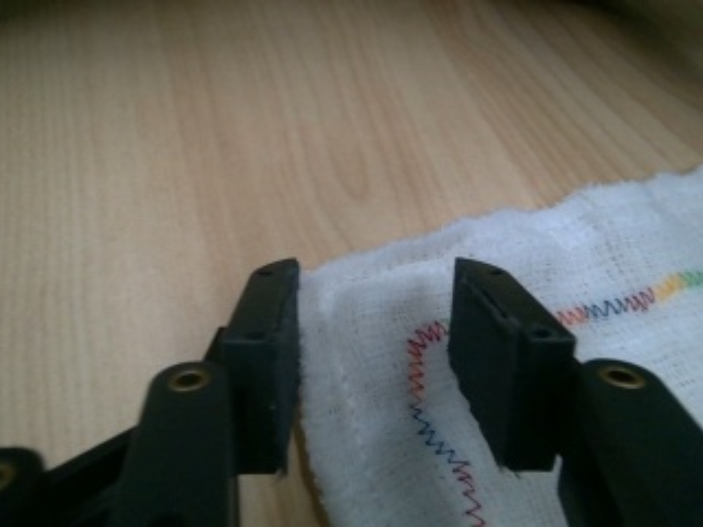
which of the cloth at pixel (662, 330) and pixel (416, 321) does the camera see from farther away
The cloth at pixel (662, 330)
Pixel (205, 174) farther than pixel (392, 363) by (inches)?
1.6 inches
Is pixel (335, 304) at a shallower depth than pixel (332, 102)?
Yep
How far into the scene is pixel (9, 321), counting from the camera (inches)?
4.2 inches
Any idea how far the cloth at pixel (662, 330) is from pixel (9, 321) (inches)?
6.2 inches
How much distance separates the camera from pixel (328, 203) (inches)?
5.1 inches
